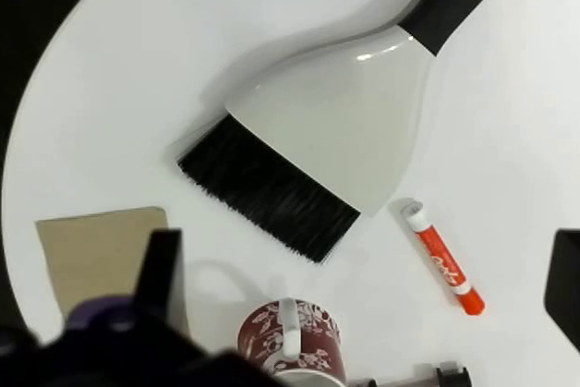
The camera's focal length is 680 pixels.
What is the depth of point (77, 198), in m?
0.55
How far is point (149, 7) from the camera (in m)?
0.48
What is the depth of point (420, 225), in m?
0.54
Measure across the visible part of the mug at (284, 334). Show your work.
Physical size ≈ 9.5 cm
Endpoints: (250, 313), (344, 371)
Size in pixels = sqrt((344 - 250)^2 + (371 - 313)^2) = 110 px
